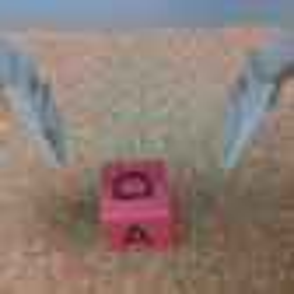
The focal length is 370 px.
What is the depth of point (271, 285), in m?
0.190
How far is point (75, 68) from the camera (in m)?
0.290
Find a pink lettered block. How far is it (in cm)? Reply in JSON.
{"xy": [134, 201], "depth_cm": 17.7}
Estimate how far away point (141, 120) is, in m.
0.255
